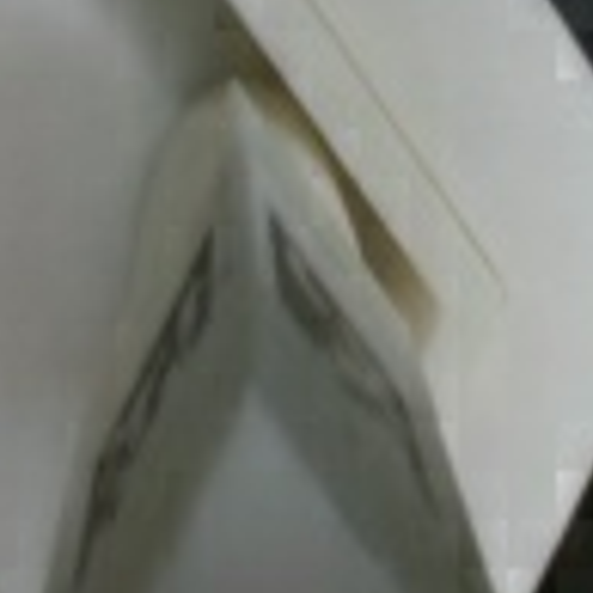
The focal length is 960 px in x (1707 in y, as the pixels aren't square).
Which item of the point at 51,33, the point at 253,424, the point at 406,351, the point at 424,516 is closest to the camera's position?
the point at 253,424

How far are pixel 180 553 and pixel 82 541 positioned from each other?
31 millimetres

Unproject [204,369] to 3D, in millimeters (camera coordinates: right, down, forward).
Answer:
(-7, 3, 77)

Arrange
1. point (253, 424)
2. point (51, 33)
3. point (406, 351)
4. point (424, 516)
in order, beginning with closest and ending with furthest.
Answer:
point (253, 424)
point (424, 516)
point (406, 351)
point (51, 33)

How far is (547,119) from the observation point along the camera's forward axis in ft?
0.430

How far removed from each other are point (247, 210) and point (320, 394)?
0.019 meters

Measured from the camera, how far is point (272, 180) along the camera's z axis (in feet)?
0.359

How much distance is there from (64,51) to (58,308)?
0.078ft

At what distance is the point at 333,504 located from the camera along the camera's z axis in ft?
0.215

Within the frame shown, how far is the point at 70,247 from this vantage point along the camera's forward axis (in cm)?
15.6

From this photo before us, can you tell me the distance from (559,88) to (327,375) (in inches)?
2.39

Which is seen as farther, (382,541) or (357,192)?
(357,192)

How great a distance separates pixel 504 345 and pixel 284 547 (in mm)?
77

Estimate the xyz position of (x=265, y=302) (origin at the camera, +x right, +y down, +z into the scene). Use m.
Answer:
(-0.002, 0.000, 0.079)

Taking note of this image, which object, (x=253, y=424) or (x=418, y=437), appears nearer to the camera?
(x=253, y=424)

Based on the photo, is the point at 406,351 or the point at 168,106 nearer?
the point at 406,351

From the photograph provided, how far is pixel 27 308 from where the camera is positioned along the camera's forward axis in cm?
15.7

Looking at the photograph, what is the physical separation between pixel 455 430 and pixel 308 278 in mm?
46

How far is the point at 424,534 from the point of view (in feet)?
0.266

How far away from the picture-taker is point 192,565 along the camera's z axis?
0.065 metres

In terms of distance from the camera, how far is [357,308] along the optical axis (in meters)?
0.111

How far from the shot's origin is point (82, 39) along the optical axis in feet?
0.494

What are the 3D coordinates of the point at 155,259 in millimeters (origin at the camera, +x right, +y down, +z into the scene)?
(-18, -3, 124)
